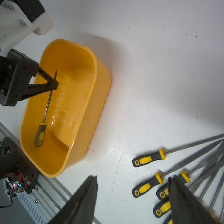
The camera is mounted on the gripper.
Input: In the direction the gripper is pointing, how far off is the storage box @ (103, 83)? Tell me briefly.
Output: The storage box @ (103, 83) is 0.181 m ahead.
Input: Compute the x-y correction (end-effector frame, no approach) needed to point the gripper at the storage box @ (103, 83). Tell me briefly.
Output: Just 0.054 m to the left and 0.023 m up.
